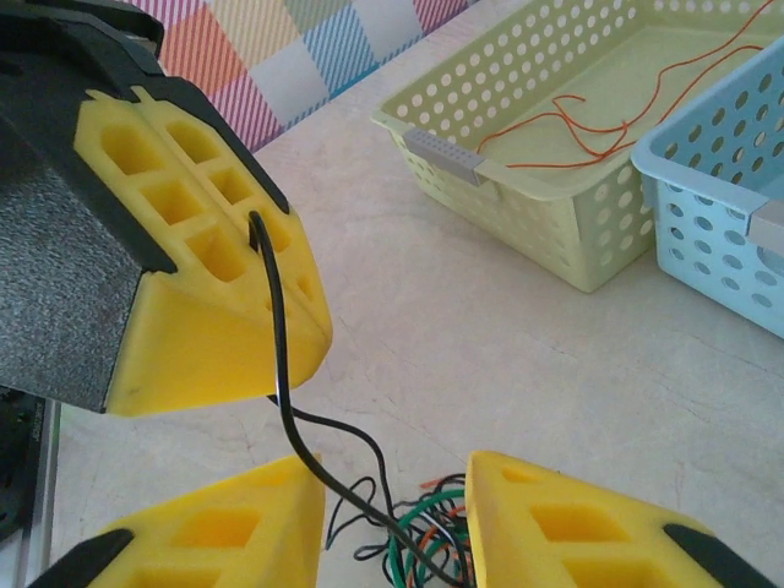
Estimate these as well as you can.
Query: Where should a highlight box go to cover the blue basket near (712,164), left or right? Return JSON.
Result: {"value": "right"}
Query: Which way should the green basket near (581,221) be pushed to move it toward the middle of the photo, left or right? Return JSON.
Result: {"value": "left"}
